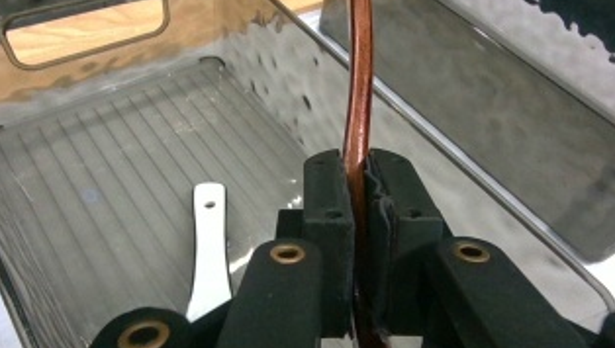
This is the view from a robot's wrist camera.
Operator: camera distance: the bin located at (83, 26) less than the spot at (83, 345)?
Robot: no
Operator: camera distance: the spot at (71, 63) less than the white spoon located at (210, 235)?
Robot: no
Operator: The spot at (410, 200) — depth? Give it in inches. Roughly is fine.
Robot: Close to 3in.
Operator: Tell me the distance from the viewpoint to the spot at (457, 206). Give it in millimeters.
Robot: About 182mm from the camera.
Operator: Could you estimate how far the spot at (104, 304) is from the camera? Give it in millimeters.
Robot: Estimated at 188mm.
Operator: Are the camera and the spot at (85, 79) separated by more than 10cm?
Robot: yes
